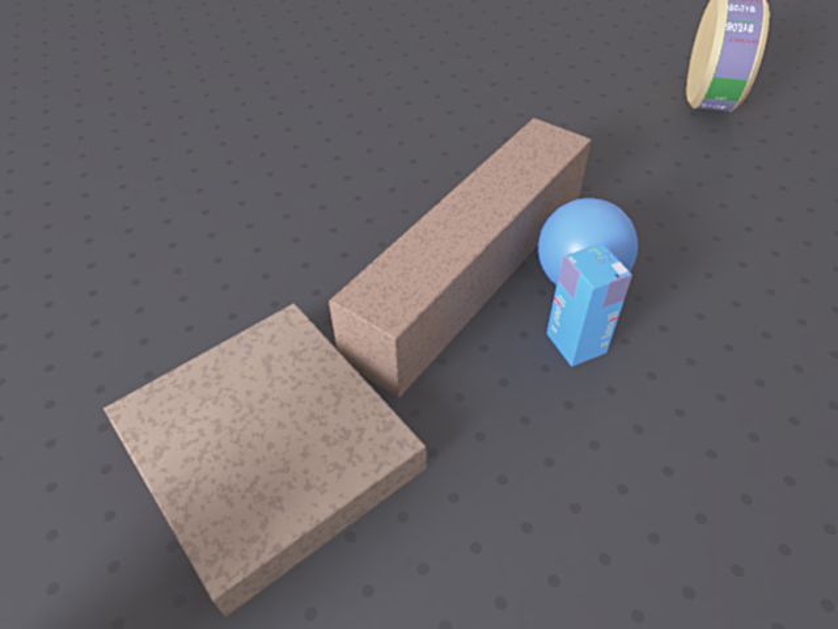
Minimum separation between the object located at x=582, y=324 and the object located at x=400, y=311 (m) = 0.042
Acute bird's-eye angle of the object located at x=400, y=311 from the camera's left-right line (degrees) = 53
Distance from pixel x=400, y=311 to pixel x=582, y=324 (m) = 0.095
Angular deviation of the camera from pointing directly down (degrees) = 41
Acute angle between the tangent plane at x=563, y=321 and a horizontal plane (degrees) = 90
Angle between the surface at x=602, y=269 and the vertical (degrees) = 90
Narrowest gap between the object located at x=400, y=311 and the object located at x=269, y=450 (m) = 0.004
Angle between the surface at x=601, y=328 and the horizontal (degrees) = 90
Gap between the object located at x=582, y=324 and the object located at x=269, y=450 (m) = 0.103
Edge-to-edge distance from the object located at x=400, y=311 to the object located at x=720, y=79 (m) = 0.137
